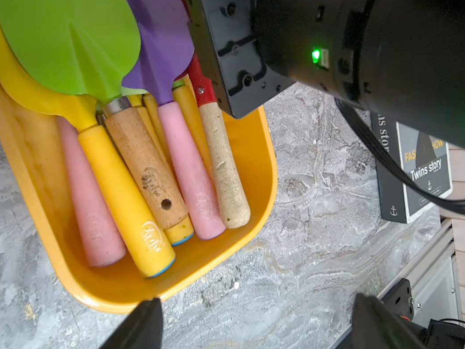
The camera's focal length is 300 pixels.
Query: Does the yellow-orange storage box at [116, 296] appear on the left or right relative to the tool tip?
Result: Left.
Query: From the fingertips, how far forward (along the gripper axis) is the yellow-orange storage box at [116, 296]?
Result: Approximately 2.3 in.
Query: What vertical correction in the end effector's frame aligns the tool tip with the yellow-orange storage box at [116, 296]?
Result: Down: 2.8 in.
